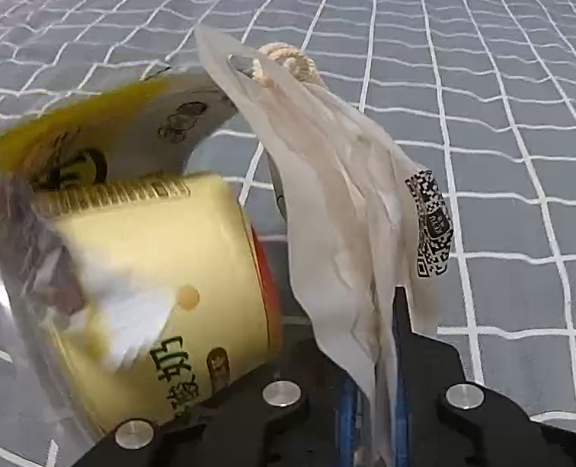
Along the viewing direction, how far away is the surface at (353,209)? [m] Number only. 0.103
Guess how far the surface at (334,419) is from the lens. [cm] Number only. 7.6
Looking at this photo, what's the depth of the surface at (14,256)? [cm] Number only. 8.6
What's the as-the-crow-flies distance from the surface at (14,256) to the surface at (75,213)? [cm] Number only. 1.9
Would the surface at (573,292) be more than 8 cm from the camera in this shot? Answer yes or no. yes
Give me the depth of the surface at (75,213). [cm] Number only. 10.0
